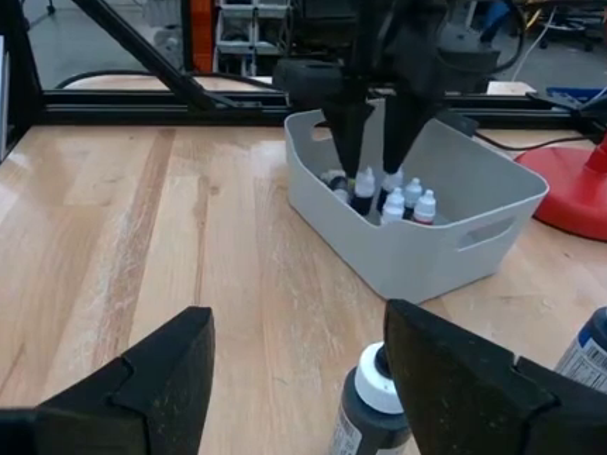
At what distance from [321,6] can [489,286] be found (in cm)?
34.5

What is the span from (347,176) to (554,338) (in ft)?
0.670

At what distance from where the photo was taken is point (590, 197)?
18.01 inches

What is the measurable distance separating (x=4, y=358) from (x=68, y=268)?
9.1cm

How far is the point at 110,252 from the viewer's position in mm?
371

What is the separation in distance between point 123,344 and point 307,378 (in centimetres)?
12.7

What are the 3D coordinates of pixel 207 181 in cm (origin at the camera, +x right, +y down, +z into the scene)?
(-10.2, -4.9, 47.7)

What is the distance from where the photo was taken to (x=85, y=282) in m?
0.341

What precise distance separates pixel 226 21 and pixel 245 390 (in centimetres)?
238.5

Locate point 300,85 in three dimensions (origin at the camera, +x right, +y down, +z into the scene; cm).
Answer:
(-0.3, -10.3, 33.3)

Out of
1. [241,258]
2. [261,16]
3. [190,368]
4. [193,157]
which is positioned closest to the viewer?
[190,368]

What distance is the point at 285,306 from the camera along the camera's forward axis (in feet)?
1.125

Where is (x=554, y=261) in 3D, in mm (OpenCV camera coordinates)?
(216, 30, 416)

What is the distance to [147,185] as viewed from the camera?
46.0cm

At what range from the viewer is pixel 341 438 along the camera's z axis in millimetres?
214

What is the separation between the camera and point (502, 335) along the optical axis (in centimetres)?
34.0

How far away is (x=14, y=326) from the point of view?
0.301 m

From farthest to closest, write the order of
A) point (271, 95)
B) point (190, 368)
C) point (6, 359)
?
point (271, 95) > point (6, 359) > point (190, 368)

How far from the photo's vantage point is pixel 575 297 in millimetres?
380

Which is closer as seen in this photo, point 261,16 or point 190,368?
point 190,368

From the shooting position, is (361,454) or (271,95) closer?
(361,454)

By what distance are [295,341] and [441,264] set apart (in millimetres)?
117

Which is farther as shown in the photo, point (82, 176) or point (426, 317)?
point (82, 176)
